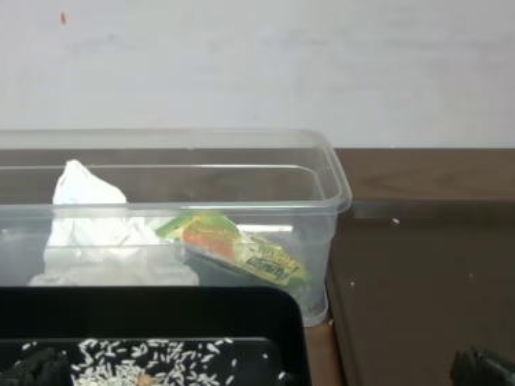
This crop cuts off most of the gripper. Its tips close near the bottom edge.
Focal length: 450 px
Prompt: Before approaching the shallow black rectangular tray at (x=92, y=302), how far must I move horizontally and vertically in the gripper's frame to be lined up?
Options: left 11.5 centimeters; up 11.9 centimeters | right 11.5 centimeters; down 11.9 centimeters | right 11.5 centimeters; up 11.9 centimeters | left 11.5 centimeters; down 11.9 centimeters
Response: left 11.5 centimeters; down 11.9 centimeters

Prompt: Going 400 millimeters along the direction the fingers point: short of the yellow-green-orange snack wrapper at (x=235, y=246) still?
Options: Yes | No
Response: No

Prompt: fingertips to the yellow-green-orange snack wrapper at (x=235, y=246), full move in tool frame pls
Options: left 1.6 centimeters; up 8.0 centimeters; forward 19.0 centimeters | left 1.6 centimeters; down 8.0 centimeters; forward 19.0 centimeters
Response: left 1.6 centimeters; down 8.0 centimeters; forward 19.0 centimeters

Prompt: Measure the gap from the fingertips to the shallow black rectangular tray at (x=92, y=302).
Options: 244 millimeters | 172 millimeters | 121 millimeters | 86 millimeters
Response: 244 millimeters

